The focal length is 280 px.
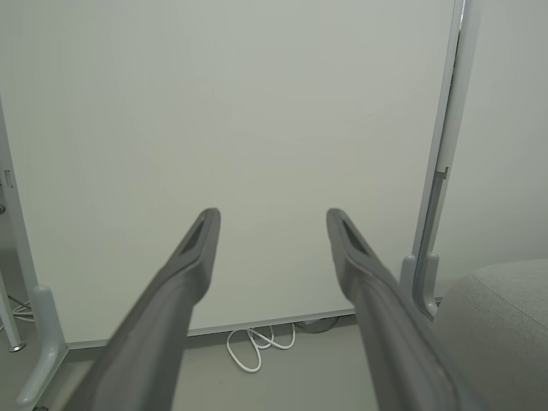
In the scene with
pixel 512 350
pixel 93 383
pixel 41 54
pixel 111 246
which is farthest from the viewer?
pixel 111 246

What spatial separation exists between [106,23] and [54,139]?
9.84 inches

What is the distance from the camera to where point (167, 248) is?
67.1 centimetres

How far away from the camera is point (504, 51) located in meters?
0.667

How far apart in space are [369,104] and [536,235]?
2.587ft

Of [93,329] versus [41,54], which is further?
[93,329]

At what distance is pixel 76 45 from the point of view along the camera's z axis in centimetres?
51.1

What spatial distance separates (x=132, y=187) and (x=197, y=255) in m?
0.604

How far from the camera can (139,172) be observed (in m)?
0.606

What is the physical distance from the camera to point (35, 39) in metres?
0.495

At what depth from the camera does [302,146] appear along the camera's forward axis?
0.656 metres

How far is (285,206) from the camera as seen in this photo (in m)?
0.695

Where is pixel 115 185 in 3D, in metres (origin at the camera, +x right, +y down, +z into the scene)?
(-0.343, -0.043, 0.605)

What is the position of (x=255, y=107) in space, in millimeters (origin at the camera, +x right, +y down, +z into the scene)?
(-40, -217, 609)

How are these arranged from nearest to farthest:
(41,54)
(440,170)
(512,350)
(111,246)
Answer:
1. (512,350)
2. (41,54)
3. (111,246)
4. (440,170)

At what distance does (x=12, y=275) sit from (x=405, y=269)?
1.498 meters

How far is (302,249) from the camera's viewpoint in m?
0.744

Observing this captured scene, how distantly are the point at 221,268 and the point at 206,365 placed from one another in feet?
0.880

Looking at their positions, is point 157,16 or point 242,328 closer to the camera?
point 157,16

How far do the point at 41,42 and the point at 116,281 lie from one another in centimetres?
52.1

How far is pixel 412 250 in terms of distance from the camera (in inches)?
32.33

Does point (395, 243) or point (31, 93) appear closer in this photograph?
point (31, 93)

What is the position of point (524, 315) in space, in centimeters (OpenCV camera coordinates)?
(41.1, 18.1, 43.4)
